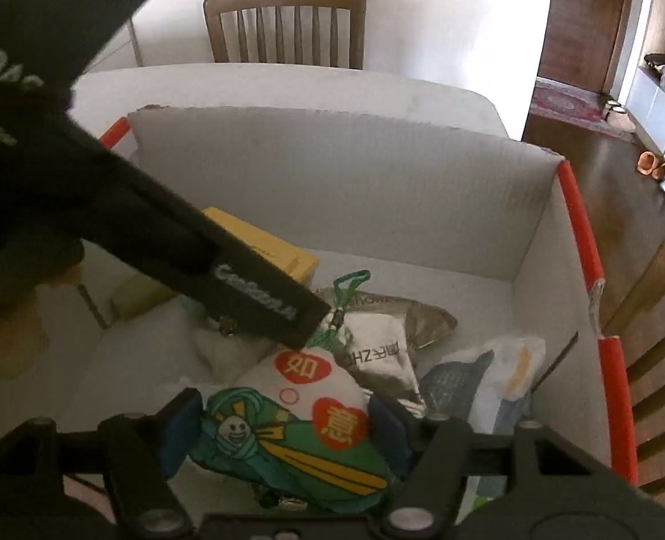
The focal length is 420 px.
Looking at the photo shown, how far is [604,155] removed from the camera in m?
1.919

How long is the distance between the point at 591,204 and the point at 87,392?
195.5 centimetres

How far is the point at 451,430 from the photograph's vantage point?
90 mm

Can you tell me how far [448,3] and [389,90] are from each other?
76.9cm

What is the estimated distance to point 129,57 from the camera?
1162 mm

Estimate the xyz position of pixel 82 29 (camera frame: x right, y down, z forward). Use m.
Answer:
(-0.050, -0.052, 0.066)

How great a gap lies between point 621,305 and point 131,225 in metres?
0.562

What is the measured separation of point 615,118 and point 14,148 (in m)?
2.935

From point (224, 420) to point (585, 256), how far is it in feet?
0.532

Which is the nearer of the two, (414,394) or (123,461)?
(123,461)

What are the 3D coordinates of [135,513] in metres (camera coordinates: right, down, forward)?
(-0.029, 0.037, 0.051)

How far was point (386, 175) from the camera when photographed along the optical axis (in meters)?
0.251

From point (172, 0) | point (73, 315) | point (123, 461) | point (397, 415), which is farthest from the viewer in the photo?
point (172, 0)

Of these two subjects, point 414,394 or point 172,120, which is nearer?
point 414,394

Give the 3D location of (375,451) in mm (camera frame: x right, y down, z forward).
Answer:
(14, 55, 120)

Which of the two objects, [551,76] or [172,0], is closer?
[172,0]

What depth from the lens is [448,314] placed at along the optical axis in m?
0.244

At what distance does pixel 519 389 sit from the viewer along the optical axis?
15.9cm

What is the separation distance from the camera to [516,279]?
0.908 feet

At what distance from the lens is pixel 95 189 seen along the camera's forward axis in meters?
0.086

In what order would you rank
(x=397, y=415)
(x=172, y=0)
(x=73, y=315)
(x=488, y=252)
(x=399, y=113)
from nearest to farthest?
1. (x=397, y=415)
2. (x=73, y=315)
3. (x=488, y=252)
4. (x=399, y=113)
5. (x=172, y=0)

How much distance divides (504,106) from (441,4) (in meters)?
0.376

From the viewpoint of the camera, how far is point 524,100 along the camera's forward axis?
3.798 feet
